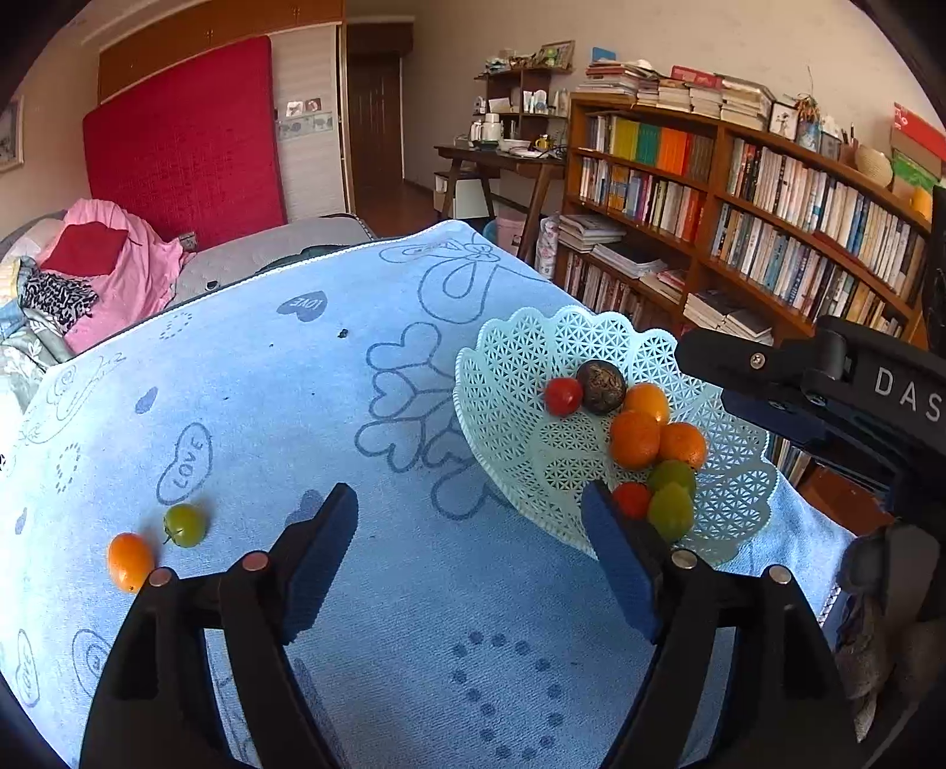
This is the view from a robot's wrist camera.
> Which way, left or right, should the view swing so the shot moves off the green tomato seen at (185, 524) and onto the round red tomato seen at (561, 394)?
Right
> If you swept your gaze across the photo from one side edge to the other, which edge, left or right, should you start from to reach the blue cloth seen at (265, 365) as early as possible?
Left
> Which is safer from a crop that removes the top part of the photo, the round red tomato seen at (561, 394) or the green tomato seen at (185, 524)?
The green tomato
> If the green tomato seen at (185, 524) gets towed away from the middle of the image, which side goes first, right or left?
Left
